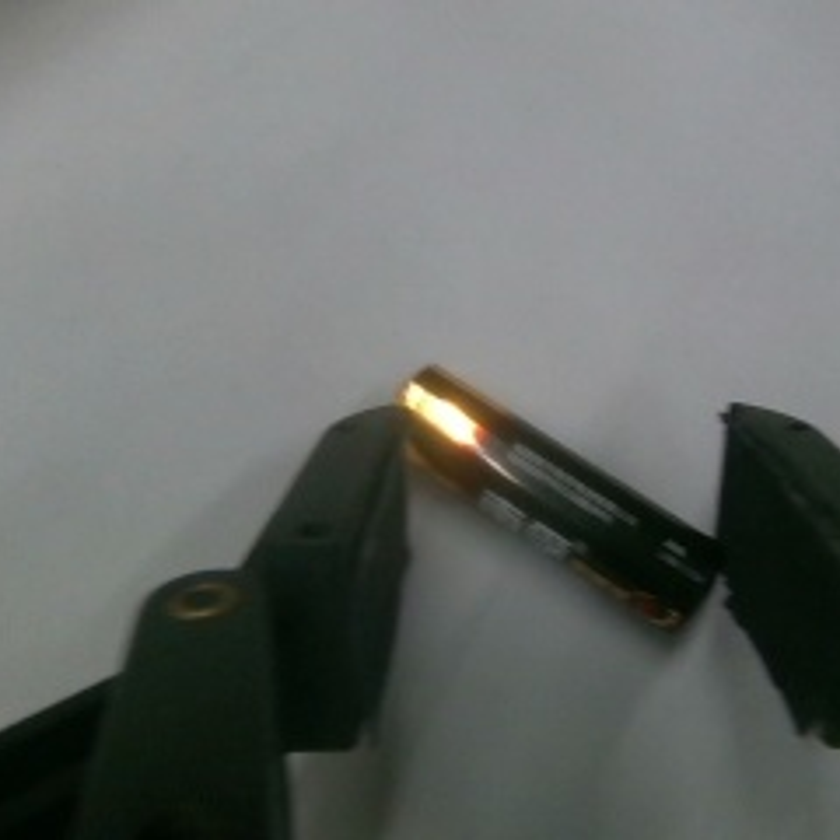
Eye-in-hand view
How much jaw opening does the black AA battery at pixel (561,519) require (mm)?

Somewhere near 13 mm.

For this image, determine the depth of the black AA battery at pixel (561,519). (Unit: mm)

Its depth is about 104 mm.

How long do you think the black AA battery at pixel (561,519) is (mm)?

I'd guess 47 mm.

